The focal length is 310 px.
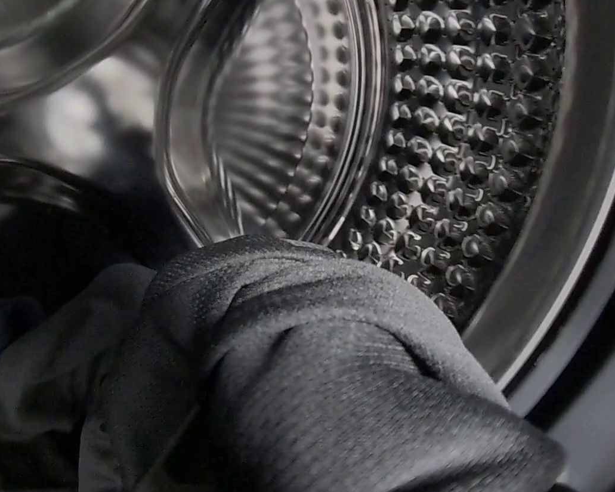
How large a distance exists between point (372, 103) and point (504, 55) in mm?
144

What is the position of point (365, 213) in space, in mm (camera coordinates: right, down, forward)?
(63, -34, 334)

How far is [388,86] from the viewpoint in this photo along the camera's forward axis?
0.922 ft

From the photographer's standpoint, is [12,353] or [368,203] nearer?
[12,353]

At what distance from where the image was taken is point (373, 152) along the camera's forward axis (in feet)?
1.044

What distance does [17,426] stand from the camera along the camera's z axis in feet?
0.276

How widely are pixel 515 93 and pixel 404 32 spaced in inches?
4.47

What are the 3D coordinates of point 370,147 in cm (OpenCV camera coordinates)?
(6.8, -10.2, 31.9)

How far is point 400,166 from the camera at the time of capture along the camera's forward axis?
0.296 m

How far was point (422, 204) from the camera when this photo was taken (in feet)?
0.933

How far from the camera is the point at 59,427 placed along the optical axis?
0.100 m

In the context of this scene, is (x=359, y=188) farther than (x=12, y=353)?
Yes

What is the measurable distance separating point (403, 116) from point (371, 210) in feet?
0.332

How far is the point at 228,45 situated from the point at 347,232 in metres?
0.230

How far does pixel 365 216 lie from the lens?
336 mm

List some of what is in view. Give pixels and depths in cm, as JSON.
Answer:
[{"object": "steel drum", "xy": [448, 47], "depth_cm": 20.9}, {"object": "grey-blue cloth", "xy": [8, 429], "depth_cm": 8.1}]

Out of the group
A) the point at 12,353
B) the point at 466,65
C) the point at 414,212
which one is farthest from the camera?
the point at 414,212

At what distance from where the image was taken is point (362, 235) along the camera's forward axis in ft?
1.121
